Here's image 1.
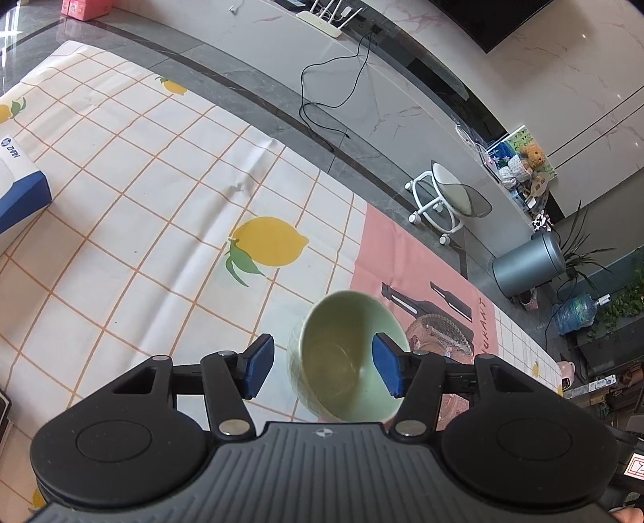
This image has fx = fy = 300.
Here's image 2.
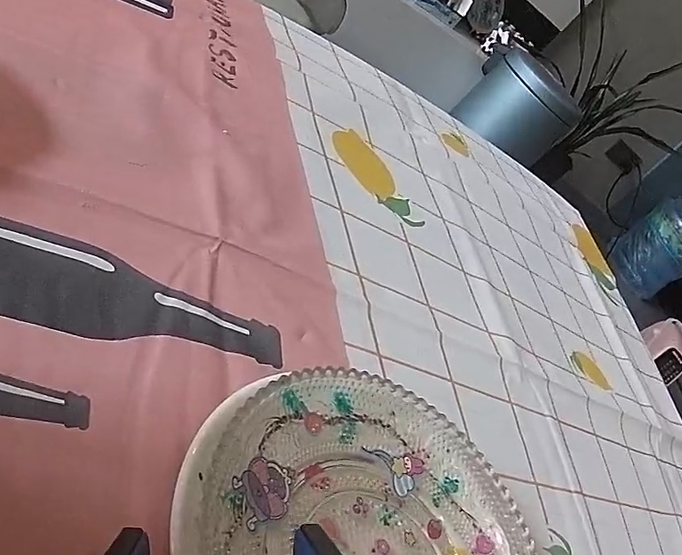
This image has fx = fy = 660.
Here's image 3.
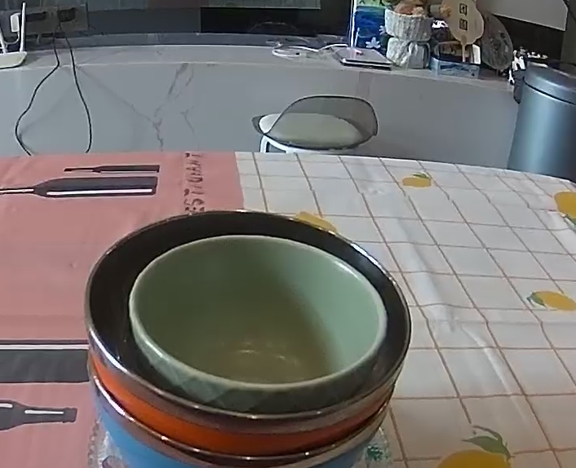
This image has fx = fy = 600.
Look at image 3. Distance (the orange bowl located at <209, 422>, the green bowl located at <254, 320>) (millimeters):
86
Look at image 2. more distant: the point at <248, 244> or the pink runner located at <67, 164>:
point at <248, 244>
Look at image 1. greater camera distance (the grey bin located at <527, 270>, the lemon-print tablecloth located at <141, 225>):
grey bin
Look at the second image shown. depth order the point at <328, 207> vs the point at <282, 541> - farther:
point at <328, 207>
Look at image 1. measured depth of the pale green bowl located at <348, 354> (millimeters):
228
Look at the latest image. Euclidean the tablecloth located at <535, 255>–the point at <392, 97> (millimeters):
1183
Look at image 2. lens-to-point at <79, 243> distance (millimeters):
219
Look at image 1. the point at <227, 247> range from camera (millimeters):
230
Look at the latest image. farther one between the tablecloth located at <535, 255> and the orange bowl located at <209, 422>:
tablecloth
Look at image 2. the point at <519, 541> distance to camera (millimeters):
239
